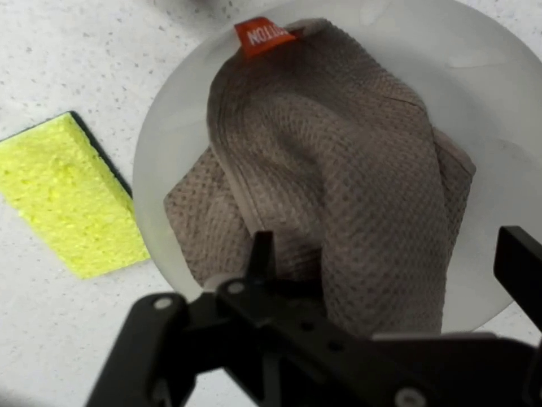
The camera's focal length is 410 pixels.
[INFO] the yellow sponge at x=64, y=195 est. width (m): 0.072
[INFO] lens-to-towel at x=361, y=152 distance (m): 0.166
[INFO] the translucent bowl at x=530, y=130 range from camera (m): 0.176
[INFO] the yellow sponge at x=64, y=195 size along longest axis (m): 0.109
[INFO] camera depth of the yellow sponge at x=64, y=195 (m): 0.273
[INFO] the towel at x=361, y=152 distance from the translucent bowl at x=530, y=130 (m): 0.074
